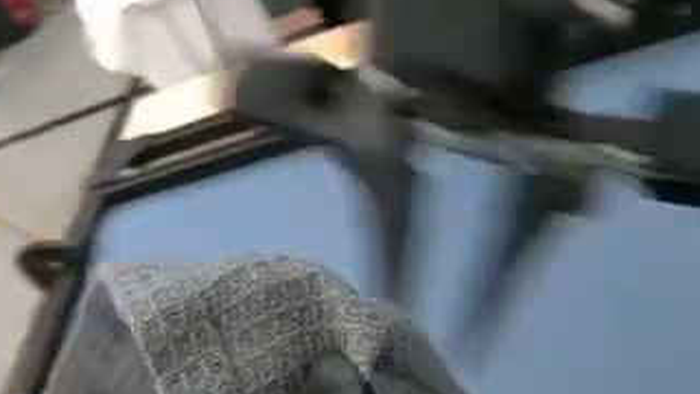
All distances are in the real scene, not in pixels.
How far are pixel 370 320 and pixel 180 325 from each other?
31 mm

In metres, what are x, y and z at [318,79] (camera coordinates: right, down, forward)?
(-0.012, -0.041, 0.261)

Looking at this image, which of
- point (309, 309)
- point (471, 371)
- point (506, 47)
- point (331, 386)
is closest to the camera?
point (331, 386)

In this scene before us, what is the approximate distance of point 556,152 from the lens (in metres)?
0.223

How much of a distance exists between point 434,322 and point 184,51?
1.641 m

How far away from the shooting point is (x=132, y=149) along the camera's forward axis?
2.511 feet

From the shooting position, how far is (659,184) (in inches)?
8.35

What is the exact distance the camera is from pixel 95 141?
2904 mm

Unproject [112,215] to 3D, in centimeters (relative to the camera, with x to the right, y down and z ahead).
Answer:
(-24.8, 1.9, 72.4)

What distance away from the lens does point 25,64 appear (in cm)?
381.3

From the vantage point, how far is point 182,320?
0.364ft

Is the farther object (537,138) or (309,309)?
(537,138)

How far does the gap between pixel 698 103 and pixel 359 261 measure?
0.341 metres

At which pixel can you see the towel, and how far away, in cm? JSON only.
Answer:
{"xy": [243, 371], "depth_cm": 11.0}

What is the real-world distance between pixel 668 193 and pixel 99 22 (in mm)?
1904

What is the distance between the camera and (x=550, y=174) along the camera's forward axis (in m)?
0.226

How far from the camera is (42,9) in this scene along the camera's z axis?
400.9 centimetres

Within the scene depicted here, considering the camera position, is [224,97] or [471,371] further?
[471,371]
